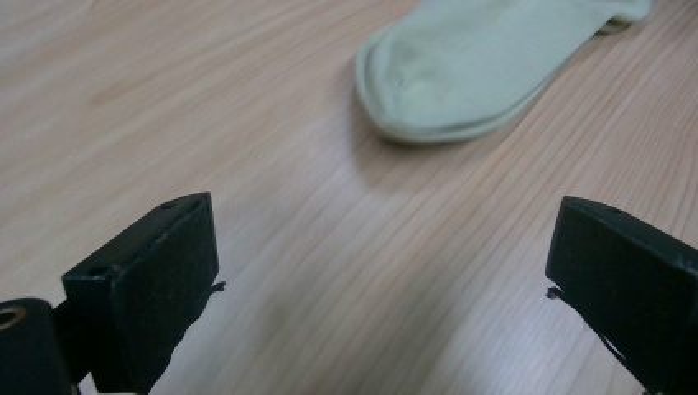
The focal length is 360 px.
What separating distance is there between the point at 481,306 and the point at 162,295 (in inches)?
4.06

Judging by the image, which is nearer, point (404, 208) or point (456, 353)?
point (456, 353)

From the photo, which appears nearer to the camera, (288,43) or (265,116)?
(265,116)

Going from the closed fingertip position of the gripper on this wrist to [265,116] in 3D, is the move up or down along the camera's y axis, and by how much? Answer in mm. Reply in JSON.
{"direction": "up", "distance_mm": 44}

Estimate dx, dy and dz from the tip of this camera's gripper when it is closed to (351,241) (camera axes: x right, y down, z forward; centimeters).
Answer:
(-0.9, 0.9, 2.1)

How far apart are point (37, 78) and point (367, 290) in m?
0.18

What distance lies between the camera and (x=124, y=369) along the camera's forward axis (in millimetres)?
60

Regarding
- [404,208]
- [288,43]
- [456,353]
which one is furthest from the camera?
[288,43]

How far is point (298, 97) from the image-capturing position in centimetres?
16.4

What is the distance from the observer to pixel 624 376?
0.12m

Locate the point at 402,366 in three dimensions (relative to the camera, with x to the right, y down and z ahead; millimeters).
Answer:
(17, 55, 117)

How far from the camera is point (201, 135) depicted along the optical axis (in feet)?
0.50

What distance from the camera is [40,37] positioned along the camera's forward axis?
0.573 ft

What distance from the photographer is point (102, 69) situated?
16.7 cm

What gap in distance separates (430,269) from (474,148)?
6.0cm

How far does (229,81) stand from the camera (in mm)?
167

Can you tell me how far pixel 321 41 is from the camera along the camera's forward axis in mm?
181

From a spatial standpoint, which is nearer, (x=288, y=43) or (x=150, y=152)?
(x=150, y=152)

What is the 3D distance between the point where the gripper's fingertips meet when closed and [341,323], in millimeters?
38

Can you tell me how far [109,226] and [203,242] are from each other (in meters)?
0.07

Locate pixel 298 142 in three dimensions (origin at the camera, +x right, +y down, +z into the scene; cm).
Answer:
(-2.2, -2.4, 15.4)

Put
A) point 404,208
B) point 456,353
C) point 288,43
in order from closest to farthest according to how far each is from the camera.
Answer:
point 456,353 < point 404,208 < point 288,43

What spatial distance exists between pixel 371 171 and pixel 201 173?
69 millimetres

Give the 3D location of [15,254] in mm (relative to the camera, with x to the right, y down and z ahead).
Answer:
(-119, 20, 127)

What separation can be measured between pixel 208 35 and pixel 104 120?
65 millimetres

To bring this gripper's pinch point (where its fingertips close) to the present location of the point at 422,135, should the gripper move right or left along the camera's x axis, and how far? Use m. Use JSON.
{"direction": "right", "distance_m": 0.020}

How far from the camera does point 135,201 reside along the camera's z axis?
0.14 metres
